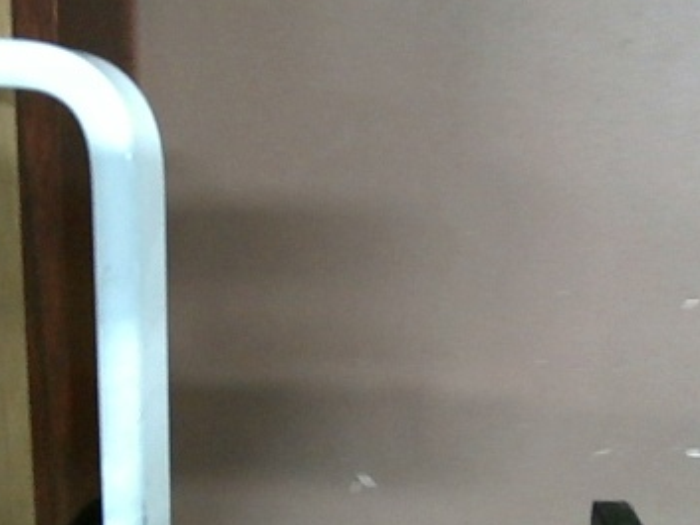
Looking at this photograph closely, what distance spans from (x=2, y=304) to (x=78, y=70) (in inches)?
2.05

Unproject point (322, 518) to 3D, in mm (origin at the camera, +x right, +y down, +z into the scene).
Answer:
(-10, 98, 298)

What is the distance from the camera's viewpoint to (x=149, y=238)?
12.8 centimetres

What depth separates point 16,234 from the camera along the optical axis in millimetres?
154

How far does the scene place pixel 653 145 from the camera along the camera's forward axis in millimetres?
252

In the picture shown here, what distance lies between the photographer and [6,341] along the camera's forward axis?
0.153 meters

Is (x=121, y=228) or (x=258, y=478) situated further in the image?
(x=258, y=478)

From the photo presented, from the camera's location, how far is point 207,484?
0.304 meters

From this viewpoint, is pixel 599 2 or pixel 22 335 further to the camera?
pixel 599 2

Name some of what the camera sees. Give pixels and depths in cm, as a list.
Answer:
- white U-shaped bar handle [133,367]: 12.9 cm

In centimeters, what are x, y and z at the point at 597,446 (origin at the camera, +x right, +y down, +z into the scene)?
(9.0, 6.7, 27.3)

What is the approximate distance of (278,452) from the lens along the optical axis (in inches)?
11.66

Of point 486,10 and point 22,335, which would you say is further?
point 486,10

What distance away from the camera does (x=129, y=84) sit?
5.06 inches

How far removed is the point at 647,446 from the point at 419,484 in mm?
85

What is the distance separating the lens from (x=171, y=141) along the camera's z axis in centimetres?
28.3

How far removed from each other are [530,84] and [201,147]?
0.389ft

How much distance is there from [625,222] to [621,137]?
0.029 meters
